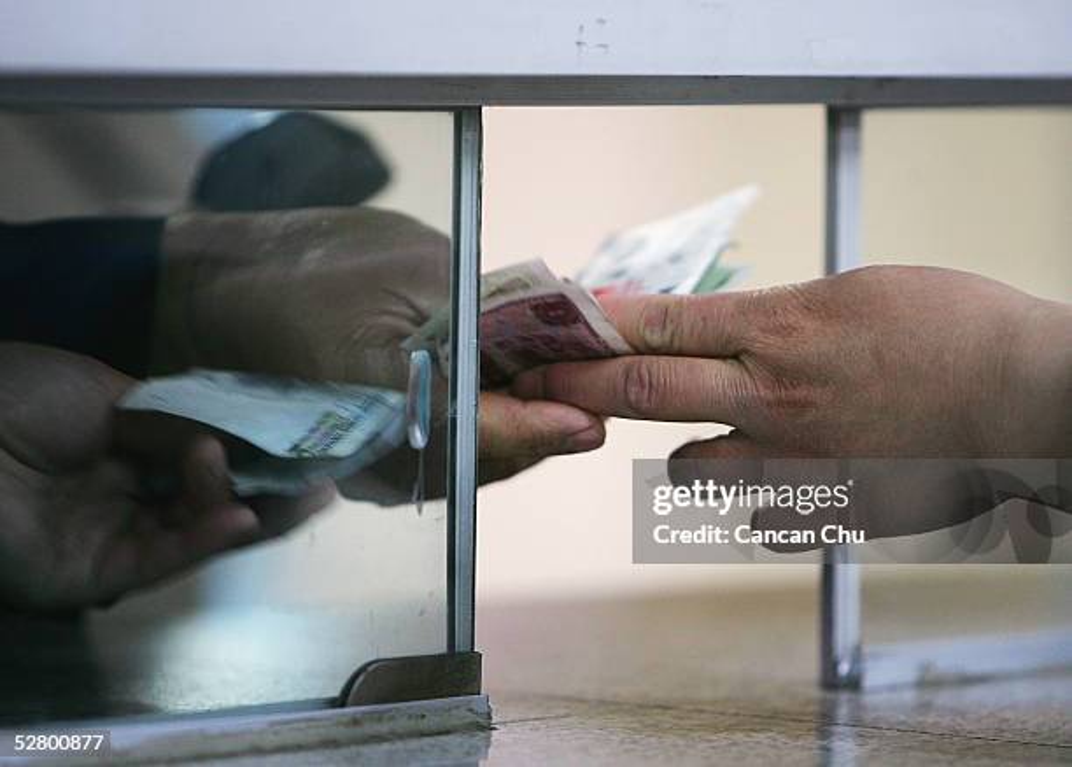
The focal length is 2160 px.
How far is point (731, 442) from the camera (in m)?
0.705
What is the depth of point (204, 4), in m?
0.625
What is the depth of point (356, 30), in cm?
62.9
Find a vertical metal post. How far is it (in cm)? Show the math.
Pixel: (841, 260)
Endpoints: (841, 112), (841, 685)
Apparent size = 685 - 112 = 573 px
Real size: about 22.0 cm
Depth = focal length * real size / apparent size = 2160 * 22.0 / 573 = 82.9 cm
